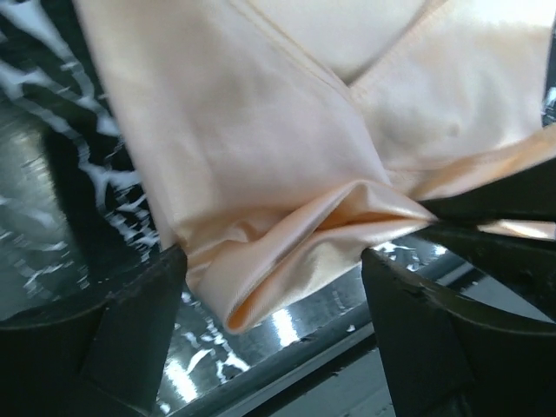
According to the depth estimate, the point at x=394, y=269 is 0.12 m from the camera.
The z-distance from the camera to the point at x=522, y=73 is 0.22 m.
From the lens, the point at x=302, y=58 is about 0.15 m away.
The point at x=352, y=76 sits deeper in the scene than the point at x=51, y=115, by 0.04 m.
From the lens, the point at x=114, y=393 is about 0.08 m away.
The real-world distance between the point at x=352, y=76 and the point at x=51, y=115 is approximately 0.13 m.
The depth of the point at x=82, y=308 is 0.08 m.
